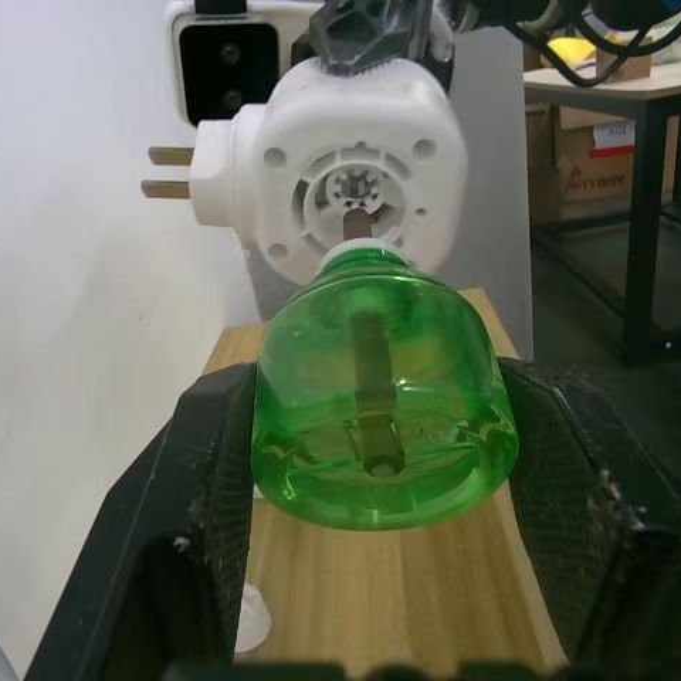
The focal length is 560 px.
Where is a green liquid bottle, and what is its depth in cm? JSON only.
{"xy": [383, 426], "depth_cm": 8.0}
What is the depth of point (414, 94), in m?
0.128
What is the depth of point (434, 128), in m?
0.127
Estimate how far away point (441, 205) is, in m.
0.138
